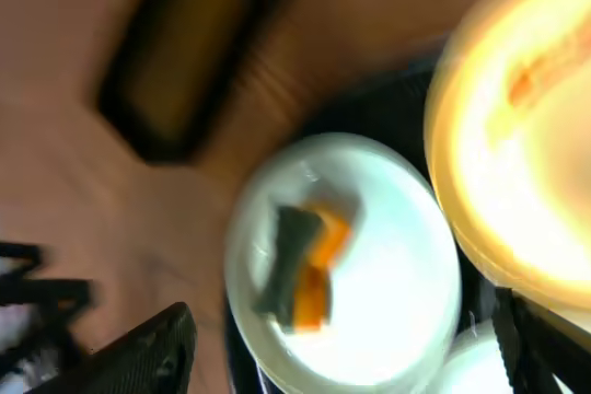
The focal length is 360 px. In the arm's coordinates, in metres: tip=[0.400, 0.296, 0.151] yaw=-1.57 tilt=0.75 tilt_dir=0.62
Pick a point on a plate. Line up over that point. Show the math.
Plate: at (375, 354)
Going straight down, the gripper lands at: (446, 285)
Error right in the image ≈ -0.053 m
Error up in the image ≈ -0.050 m
Image right, in the arm's axes = (cos(yaw), sin(yaw)) = (cos(-1.57), sin(-1.57)) = (0.001, -1.000)
Image up, in the arm's axes = (-sin(yaw), cos(yaw)) = (1.000, 0.001)
Move = error right × image right + error up × image up = -0.053 × (0.001, -1.000) + (-0.050) × (1.000, 0.001) = (-0.050, 0.053) m
New position = tip + move = (0.400, 0.296) + (-0.050, 0.053) = (0.350, 0.349) m
Length of the move = √((-0.050)² + 0.053²) = 0.073 m
Lined up already (within 0.02 m)? 0.073 ≥ 0.02, so no
